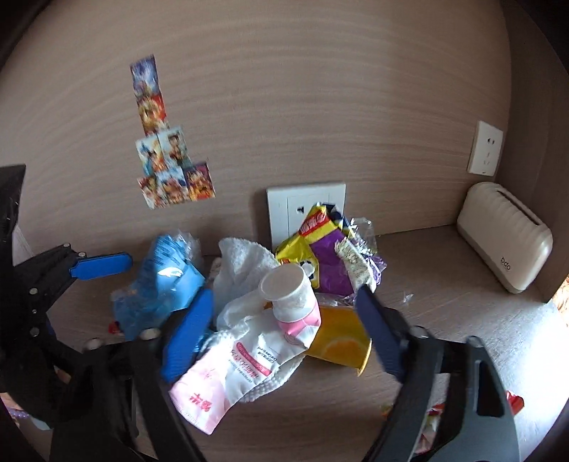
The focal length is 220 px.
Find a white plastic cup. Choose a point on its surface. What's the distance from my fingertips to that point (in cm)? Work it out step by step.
Where the fingertips would meet: at (285, 293), depth ≈ 12.9 cm
White plastic cup: at (285, 286), depth ≈ 12.7 cm
Ahead = object depth - fingertip depth = 12.7 - 12.9 = -0.2 cm
Right of the fingertips ≈ 0.0 cm
Down from the fingertips ≈ -0.5 cm
Distance = √(ahead² + right² + down²) = √((-0.2)² + 0.0² + (-0.5)²) = 0.5 cm
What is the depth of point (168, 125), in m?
0.168
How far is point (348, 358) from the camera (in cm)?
12.7
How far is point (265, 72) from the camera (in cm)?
15.2
